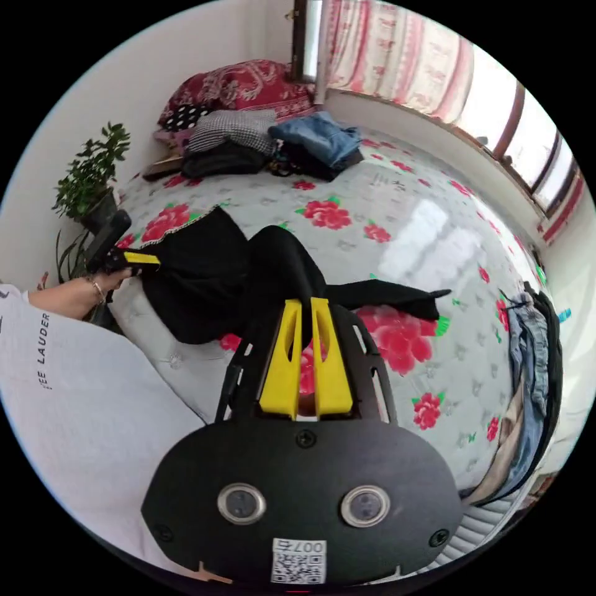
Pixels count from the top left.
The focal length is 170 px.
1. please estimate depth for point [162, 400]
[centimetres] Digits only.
38.1
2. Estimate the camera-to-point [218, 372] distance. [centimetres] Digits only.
43.6
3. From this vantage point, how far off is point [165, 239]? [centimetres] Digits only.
61.4
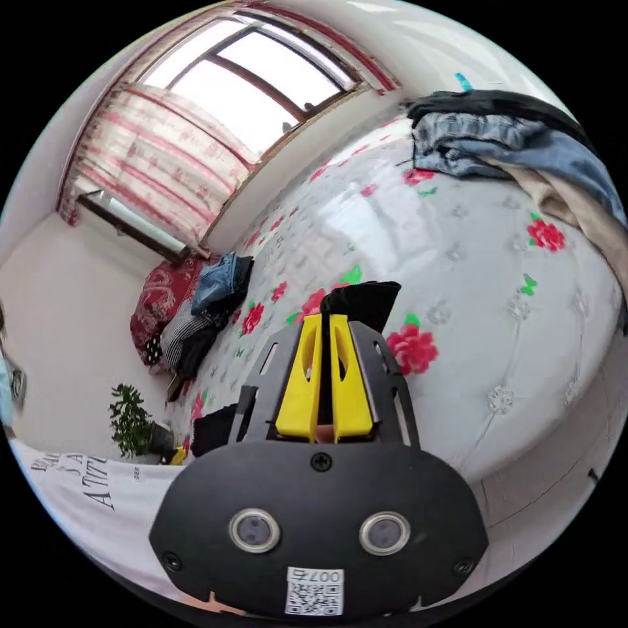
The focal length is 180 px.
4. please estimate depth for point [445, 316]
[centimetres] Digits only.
34.0
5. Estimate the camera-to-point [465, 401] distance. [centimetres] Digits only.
24.5
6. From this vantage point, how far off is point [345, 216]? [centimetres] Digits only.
82.3
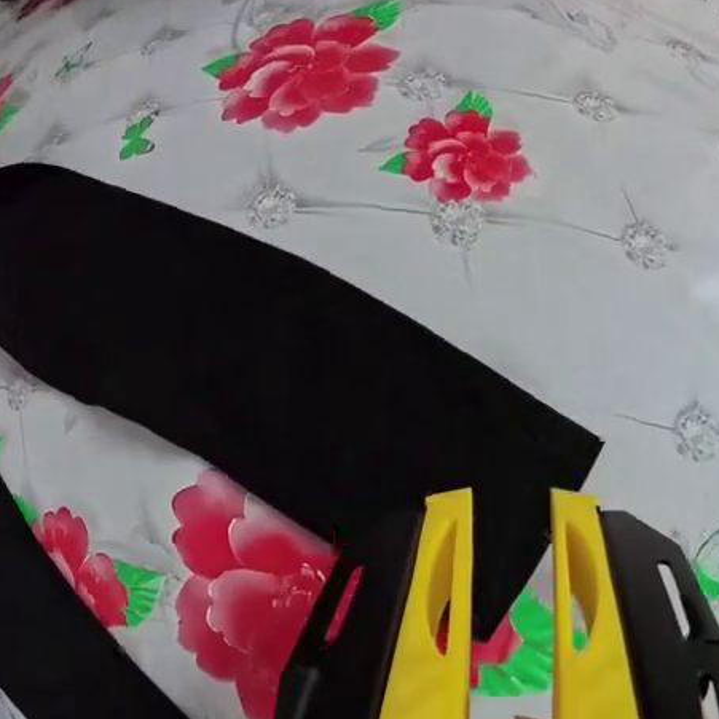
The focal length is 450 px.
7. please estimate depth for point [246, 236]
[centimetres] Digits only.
43.8
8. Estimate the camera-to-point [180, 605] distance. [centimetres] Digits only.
36.0
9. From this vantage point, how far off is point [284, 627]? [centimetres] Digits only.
33.4
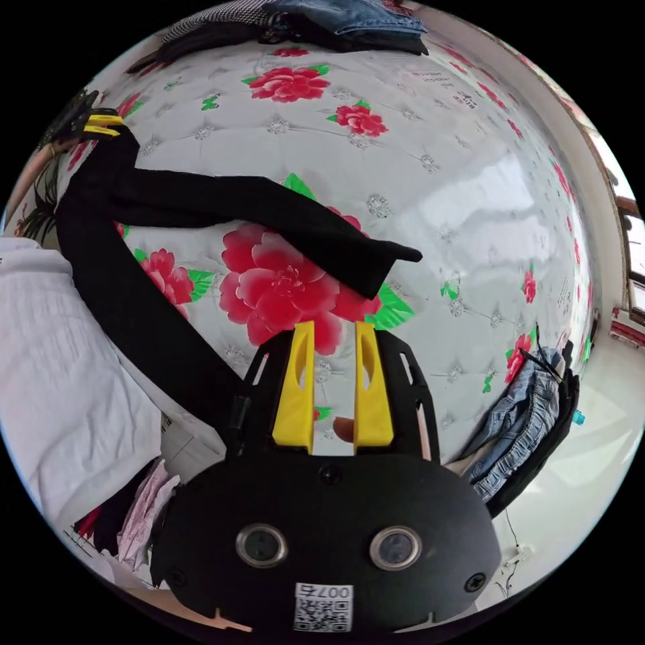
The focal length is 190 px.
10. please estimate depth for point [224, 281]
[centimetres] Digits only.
31.6
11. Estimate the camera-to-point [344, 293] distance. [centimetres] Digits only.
34.3
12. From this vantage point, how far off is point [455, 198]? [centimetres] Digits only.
31.9
